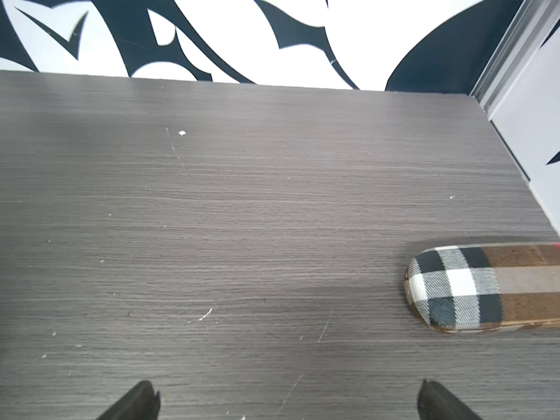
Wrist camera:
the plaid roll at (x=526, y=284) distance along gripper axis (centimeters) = 9
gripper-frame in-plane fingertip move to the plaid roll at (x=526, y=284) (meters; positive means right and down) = [0.16, 0.02]
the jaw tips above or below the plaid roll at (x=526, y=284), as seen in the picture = below
